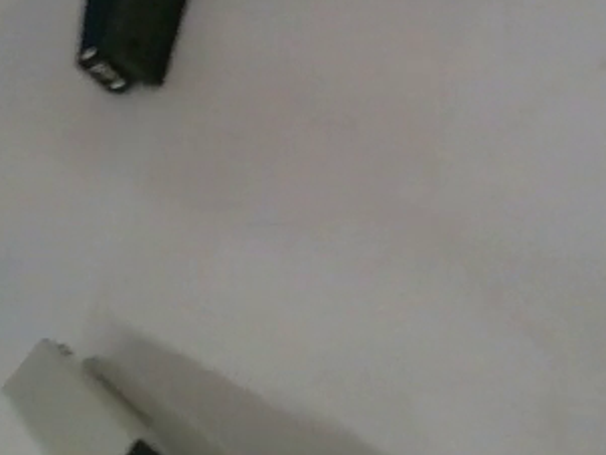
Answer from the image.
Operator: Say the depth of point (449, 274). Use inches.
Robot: ~9.7 in
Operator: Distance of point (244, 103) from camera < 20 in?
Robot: yes
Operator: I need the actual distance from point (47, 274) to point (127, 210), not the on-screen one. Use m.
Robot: ~0.044 m
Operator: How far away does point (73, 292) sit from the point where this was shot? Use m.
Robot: ~0.323 m
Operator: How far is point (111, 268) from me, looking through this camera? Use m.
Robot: ~0.319 m
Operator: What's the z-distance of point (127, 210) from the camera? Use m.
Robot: ~0.332 m
